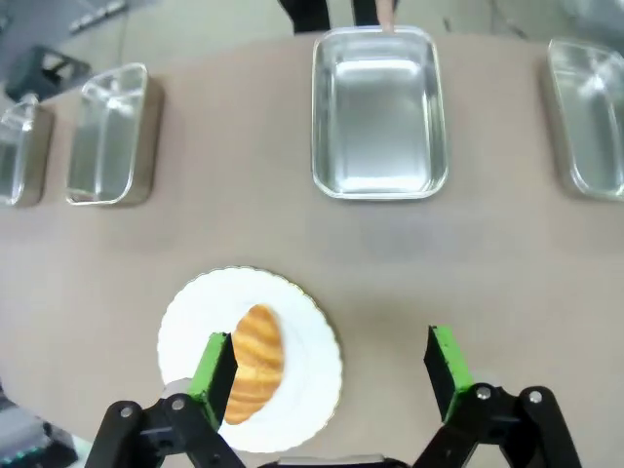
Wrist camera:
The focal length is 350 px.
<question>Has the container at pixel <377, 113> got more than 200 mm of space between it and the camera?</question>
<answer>yes</answer>
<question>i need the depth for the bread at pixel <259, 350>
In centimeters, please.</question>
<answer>around 34.4 cm</answer>
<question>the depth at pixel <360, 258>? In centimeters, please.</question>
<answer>around 36.7 cm</answer>
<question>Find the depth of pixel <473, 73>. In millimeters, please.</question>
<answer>around 353 mm</answer>
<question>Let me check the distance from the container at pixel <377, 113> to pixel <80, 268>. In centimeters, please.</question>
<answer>around 46.1 cm</answer>
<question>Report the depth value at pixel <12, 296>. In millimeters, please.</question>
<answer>around 481 mm</answer>
